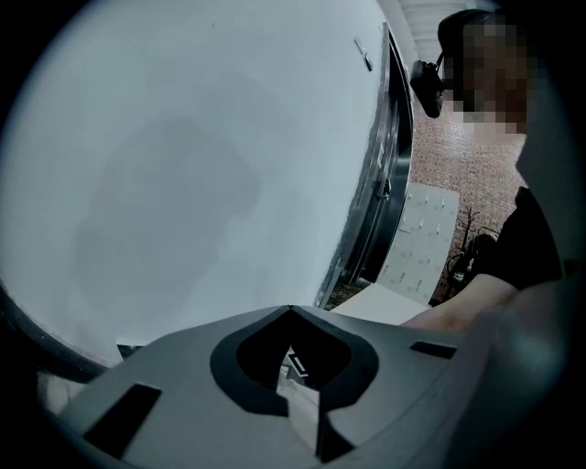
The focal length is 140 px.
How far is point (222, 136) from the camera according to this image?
169 mm

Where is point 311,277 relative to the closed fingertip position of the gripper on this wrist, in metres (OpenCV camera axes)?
(0.055, 0.103, 0.330)

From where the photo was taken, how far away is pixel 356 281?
5.096 ft

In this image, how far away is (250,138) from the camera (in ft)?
0.647

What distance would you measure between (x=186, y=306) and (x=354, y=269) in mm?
1517

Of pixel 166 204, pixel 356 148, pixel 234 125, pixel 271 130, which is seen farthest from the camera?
pixel 356 148

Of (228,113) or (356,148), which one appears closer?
(228,113)

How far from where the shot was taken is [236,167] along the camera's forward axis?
0.198m

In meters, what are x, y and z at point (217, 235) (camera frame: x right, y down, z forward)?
(-0.122, 0.010, 0.208)

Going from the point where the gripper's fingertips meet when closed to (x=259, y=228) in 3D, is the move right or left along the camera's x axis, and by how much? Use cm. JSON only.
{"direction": "left", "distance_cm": 7.1}

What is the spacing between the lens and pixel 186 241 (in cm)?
17.6

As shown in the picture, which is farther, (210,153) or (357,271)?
(357,271)

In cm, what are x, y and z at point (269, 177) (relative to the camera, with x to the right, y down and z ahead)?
(-4.2, -9.6, 24.2)

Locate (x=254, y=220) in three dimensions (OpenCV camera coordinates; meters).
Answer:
(-0.070, -0.017, 0.245)

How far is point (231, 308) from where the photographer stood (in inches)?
10.16

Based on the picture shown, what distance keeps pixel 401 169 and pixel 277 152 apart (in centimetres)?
252.5

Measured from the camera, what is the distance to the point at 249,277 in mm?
271

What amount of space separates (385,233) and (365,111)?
1838 millimetres

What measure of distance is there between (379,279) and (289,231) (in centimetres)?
214.1

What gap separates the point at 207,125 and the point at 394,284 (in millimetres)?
2390

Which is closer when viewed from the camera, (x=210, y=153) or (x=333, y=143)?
(x=210, y=153)

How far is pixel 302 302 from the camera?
0.458m

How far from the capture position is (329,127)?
308mm

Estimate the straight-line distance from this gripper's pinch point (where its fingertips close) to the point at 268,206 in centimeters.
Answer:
18.5

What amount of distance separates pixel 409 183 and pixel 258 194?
8.478 feet

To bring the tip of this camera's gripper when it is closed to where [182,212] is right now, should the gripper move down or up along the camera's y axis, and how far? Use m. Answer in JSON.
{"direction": "up", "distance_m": 0.077}

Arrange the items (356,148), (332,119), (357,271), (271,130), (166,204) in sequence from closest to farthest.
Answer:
(166,204) → (271,130) → (332,119) → (356,148) → (357,271)
